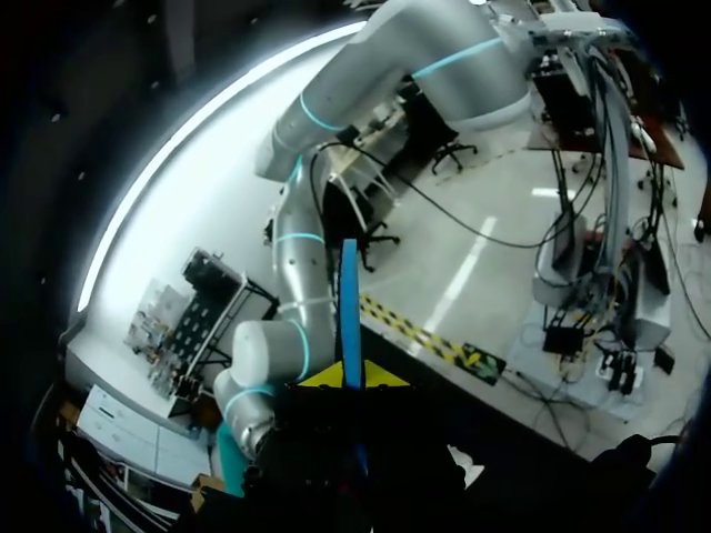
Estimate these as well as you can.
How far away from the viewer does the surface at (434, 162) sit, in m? 2.739 m.
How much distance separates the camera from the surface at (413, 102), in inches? 92.0 in.
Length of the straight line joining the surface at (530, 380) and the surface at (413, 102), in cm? 307.5 cm.
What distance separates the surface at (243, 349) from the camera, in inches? 11.5 in.
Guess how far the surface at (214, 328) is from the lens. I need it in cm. 222.1 cm.
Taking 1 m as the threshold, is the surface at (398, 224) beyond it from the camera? Yes.
